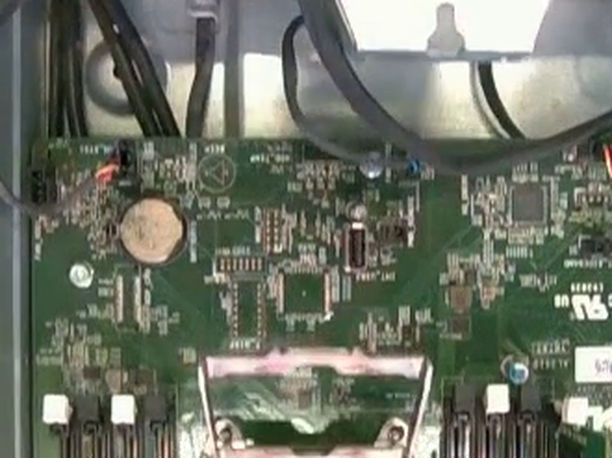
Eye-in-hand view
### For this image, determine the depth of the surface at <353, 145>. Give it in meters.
roughly 0.242 m

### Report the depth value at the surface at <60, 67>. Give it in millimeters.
roughly 254 mm

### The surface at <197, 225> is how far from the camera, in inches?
roughly 9.5 in

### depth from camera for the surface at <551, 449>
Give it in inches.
roughly 9.2 in

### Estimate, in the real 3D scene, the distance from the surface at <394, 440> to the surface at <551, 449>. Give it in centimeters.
roughly 5.0 cm

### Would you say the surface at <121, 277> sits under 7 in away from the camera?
no

